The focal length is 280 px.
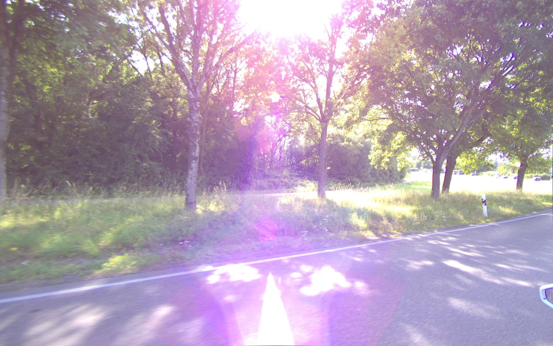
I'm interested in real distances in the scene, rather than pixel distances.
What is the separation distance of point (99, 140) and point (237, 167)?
1054 centimetres

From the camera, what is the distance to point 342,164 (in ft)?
133

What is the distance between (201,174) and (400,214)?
13.5 m

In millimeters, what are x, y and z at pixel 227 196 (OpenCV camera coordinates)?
(-2331, 956, 13034)

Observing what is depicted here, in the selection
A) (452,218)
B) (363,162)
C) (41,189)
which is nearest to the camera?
(452,218)

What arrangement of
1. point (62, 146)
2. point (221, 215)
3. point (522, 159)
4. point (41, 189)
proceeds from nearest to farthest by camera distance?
point (221, 215) < point (41, 189) < point (62, 146) < point (522, 159)

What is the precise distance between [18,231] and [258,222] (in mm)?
5170

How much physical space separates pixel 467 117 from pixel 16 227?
871 inches

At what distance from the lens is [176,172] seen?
20.2 meters

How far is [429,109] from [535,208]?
7424 millimetres

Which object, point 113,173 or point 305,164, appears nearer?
point 113,173

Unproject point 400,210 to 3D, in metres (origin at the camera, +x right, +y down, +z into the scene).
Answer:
(4.95, 1.37, 11.50)

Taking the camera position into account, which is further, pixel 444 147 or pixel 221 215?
pixel 444 147

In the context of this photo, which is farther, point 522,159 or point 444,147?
point 522,159

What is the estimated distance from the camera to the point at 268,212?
9.49 meters

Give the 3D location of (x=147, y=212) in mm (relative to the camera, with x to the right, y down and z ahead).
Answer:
(-3542, 980, 7659)

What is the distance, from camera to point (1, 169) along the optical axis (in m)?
8.78

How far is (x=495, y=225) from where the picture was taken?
31.4 ft

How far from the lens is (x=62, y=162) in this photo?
50.7 feet

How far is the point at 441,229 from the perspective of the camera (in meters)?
8.57

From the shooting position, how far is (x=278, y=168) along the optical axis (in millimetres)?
34817

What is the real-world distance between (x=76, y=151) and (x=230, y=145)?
10258mm

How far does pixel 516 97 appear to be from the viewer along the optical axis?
16575 millimetres
